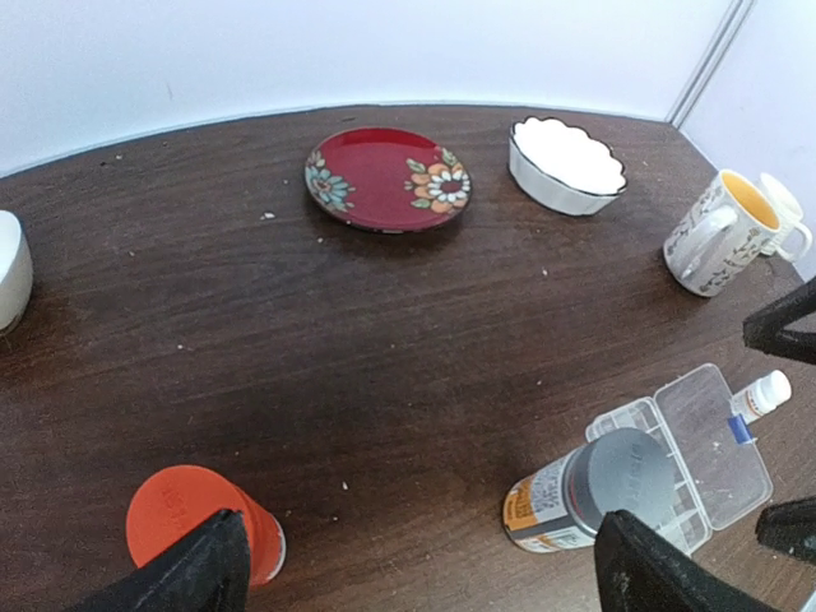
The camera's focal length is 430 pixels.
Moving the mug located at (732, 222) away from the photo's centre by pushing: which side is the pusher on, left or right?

Left.

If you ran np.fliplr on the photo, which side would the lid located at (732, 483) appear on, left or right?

Left.

